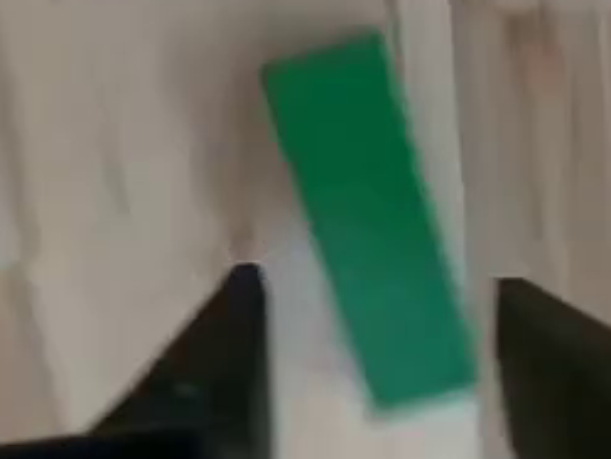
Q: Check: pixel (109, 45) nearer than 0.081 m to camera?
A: no
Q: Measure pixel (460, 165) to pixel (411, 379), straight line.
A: 44 mm
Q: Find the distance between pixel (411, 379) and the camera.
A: 156 mm
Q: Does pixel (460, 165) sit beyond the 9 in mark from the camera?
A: no
